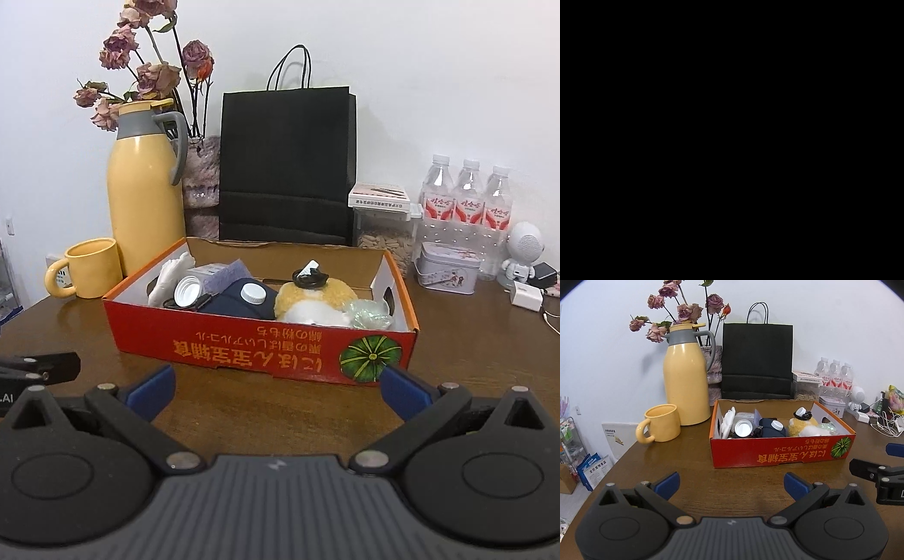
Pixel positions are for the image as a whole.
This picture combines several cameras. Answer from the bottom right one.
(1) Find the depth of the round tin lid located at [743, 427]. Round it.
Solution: 37 centimeters
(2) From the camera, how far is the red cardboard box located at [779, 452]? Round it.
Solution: 30 centimeters
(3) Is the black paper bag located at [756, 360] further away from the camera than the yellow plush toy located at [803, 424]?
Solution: yes
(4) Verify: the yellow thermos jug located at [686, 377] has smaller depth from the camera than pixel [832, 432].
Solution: no
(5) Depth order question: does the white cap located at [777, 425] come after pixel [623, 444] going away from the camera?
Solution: no
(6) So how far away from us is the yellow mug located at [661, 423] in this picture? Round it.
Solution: 38 centimeters
